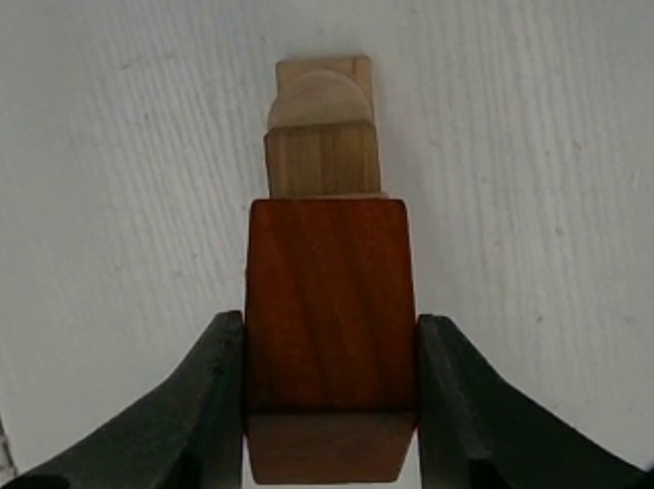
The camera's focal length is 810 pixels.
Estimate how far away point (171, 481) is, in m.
0.075
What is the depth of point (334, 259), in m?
0.139
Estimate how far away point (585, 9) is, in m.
0.259
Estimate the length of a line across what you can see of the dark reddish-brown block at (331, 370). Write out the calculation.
True size ≈ 5.3 cm
Edge pixels: (331, 200), (331, 481)
Size in the image = 481 - 200 = 281 px
